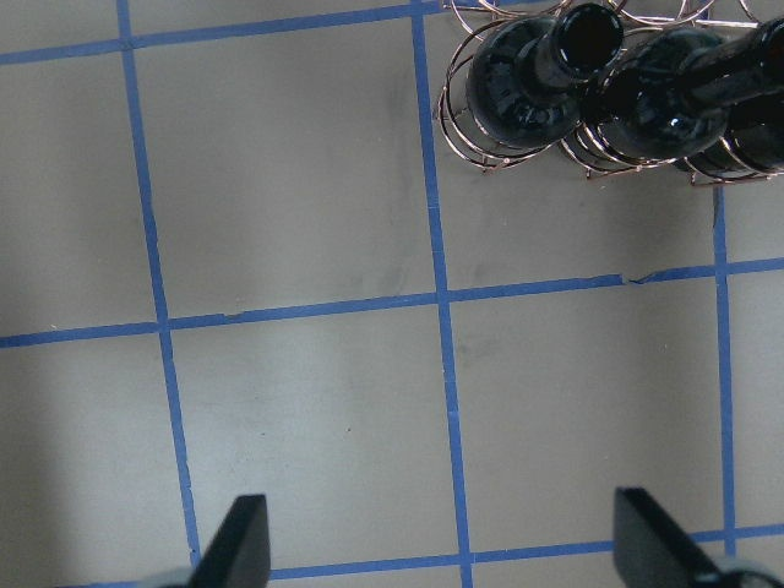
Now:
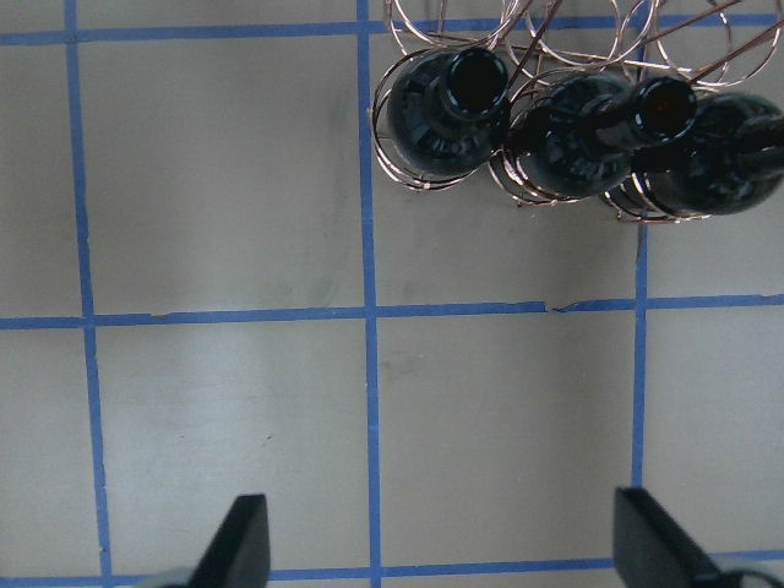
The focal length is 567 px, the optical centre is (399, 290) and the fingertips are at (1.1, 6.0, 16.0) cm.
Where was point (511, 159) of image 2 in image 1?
[591, 127]
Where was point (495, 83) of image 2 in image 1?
[612, 37]
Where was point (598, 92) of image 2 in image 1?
[690, 48]
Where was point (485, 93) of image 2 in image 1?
[602, 48]
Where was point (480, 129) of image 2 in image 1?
[571, 96]
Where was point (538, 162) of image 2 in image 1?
[627, 125]
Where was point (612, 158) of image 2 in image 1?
[709, 114]
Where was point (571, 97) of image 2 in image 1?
[660, 56]
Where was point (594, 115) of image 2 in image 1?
[691, 72]
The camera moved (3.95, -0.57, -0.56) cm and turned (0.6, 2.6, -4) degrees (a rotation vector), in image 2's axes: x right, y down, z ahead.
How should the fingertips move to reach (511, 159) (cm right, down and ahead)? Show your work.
Same point in image 1: (591, 127)
Lens distortion: small
With the camera's turn undone = (591, 127) rotated by (-0.6, -2.6, 4) degrees = (573, 148)
Shift in x = 573 − 511 = 62 px
Pixels from centre = 573 − 399 = 174 px
Depth = (focal length × move right − pixels from centre × move ahead) / shift = (567 × 3.95 − 174 × (-0.56)) / 62 = (2239.65 − (-97.44)) / 62 = 2337.09 / 62 = 37.7 cm
Right of the camera = (x − centre x) × depth / focal length = (511 − 399) × 37.7 / 567 = 7.4 cm
Down from the camera = (y − centre y) × depth / focal length = (159 − 290) × 37.7 / 567 = -8.7 cm
From the fingertips = (right, down, depth) − fingertips = (7.4, -8.7, 37.7) − (1.1, 6.0, 16.0) = (6.3, -14.7, 21.7) cm
Between the fingers? no
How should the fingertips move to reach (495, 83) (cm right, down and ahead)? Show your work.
Same point in image 1: (612, 37)
Lens distortion: small
With the camera's turn undone = (612, 37) rotated by (-0.6, -2.6, 4) degrees = (599, 62)
Shift in x = 599 − 495 = 104 px
Pixels from centre = 599 − 399 = 200 px
Depth = (focal length × move right − pixels from centre × move ahead) / shift = (567 × 3.95 − 200 × (-0.56)) / 104 = (2239.65 − (-112)) / 104 = 2351.65 / 104 = 22.6 cm
Right of the camera = (x − centre x) × depth / focal length = (495 − 399) × 22.6 / 567 = 3.8 cm
Down from the camera = (y − centre y) × depth / focal length = (83 − 290) × 22.6 / 567 = -8.3 cm
From the fingertips = (right, down, depth) − fingertips = (3.8, -8.3, 22.6) − (1.1, 6.0, 16.0) = (2.7, -14.3, 6.6) cm
Between the fingers? no
